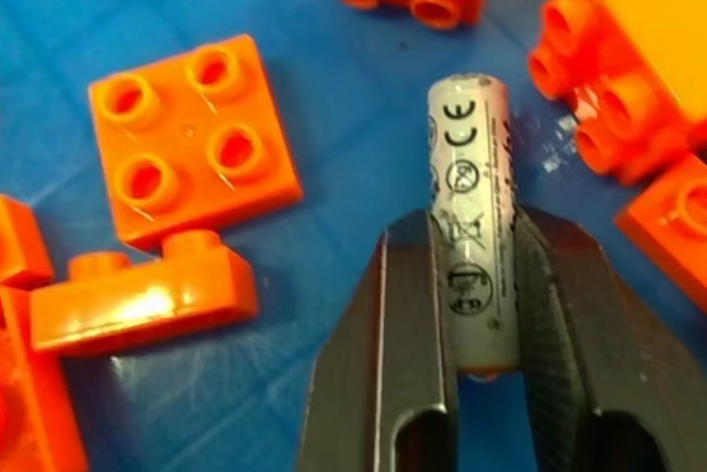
(1) Along the viewing direction, how far away is the battery seen at (470,142)? I need it in inches.
Solution: approx. 3.7 inches
(2) Hey, how wide's the battery seen at (470,142)? I need it in inches.
Solution: approx. 0.4 inches
